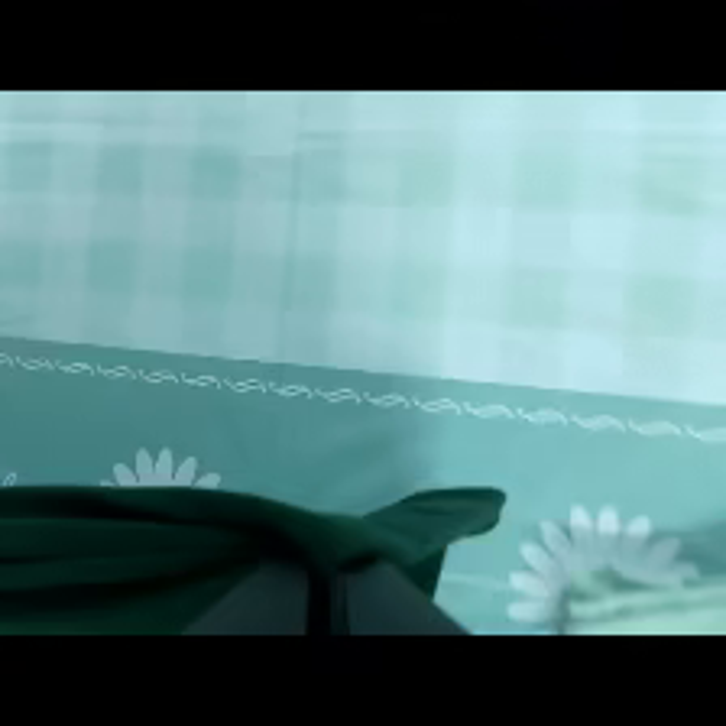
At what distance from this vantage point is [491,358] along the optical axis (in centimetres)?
52.7

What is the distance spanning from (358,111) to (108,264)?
0.225m

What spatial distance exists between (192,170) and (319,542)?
46.0 centimetres

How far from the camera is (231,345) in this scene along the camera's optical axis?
56.6 cm

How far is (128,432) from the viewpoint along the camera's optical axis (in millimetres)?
580

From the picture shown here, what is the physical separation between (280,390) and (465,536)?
0.171 meters

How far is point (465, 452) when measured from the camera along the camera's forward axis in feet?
1.729

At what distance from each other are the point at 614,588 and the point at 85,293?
44.7 cm

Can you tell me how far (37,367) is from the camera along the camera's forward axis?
59.7 centimetres

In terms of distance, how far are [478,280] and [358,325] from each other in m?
0.092

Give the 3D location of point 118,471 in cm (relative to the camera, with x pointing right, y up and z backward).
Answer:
(-15.4, -5.3, -58.0)

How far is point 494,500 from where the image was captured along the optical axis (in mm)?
521

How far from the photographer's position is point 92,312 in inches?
23.20

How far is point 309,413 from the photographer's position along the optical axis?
0.552 metres

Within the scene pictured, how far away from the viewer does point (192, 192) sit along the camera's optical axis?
57.5 cm

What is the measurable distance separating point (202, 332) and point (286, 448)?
0.366ft

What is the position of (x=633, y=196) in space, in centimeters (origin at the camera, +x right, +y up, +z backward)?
(22.0, 14.3, -51.5)

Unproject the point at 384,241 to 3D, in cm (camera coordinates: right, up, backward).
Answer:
(5.0, 11.9, -54.4)
